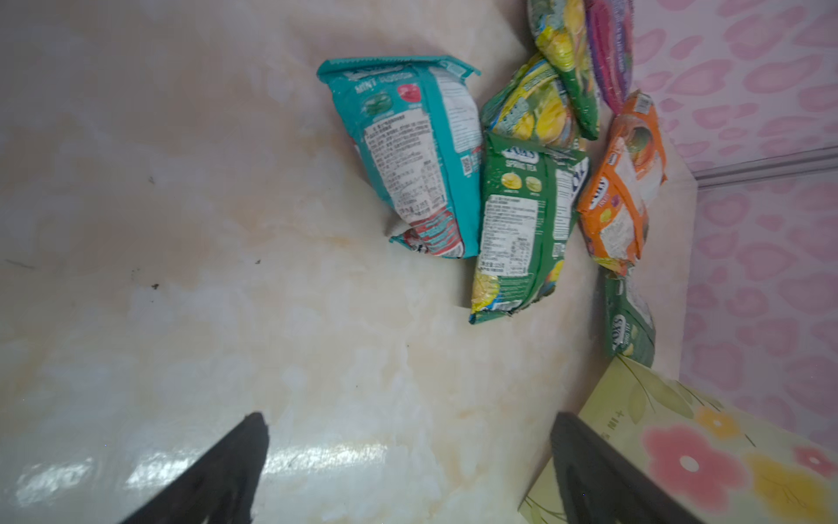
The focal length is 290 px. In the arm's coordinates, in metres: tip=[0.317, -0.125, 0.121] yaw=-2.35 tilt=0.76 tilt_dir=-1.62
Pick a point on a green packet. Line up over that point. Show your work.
Green packet: pixel (534, 177)
Spot straight below the gripper: (308, 348)
Error right in the image ~ 0.168 m
Error up in the image ~ 0.116 m
Image right, in the arm's axes = (cos(yaw), sin(yaw)) = (cos(-2.35), sin(-2.35)) = (-0.703, -0.711)
Image up, in the arm's axes = (-sin(yaw), cos(yaw)) = (0.711, -0.703)
Move = error right * image right + error up * image up = 0.168 * (-0.703, -0.711) + 0.116 * (0.711, -0.703) = (-0.036, -0.201) m
Goal = tip + move = (0.317, -0.125) + (-0.036, -0.201) = (0.281, -0.326) m
Length of the move = sqrt((-0.036)**2 + (-0.201)**2) = 0.204 m
Already lined up (within 0.02 m)? 0.204 >= 0.02, so no
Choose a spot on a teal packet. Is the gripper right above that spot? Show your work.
Teal packet: pixel (406, 106)
Spot straight below the gripper: (308, 348)
Error right in the image ~ 0.046 m
Error up in the image ~ 0.140 m
Image right, in the arm's axes = (cos(yaw), sin(yaw)) = (cos(-2.35), sin(-2.35)) = (-0.703, -0.711)
Image up, in the arm's axes = (-sin(yaw), cos(yaw)) = (0.711, -0.703)
Move = error right * image right + error up * image up = 0.046 * (-0.703, -0.711) + 0.140 * (0.711, -0.703) = (0.067, -0.131) m
Goal = tip + move = (0.317, -0.125) + (0.067, -0.131) = (0.384, -0.256) m
Length of the move = sqrt(0.067**2 + (-0.131)**2) = 0.147 m
Lined up (within 0.02 m)? 0.147 >= 0.02, so no
